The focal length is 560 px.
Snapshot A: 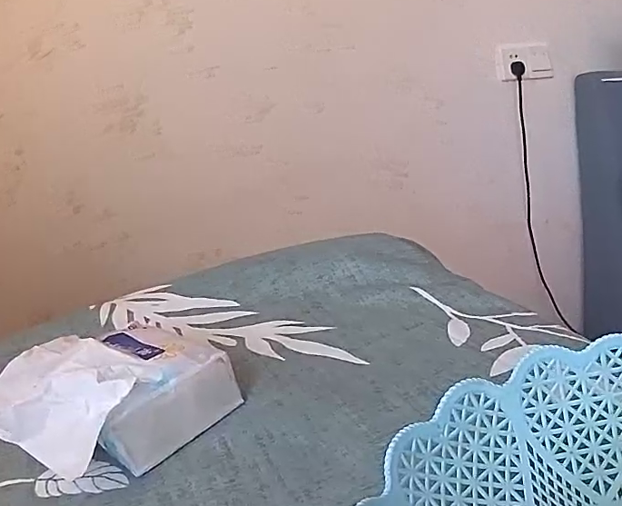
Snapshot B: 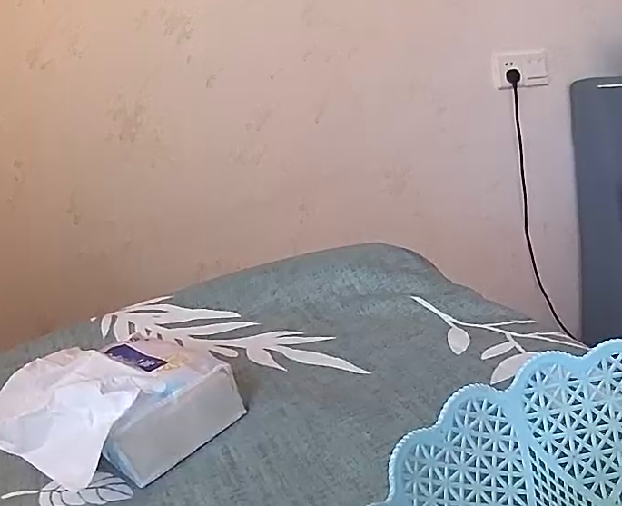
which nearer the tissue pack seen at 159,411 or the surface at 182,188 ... The tissue pack seen at 159,411
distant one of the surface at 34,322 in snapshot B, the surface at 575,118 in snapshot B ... The surface at 575,118 in snapshot B
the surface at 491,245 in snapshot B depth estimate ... 1.368 meters
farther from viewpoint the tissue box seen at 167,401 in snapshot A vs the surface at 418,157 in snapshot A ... The surface at 418,157 in snapshot A
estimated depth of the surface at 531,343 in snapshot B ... 0.368 meters
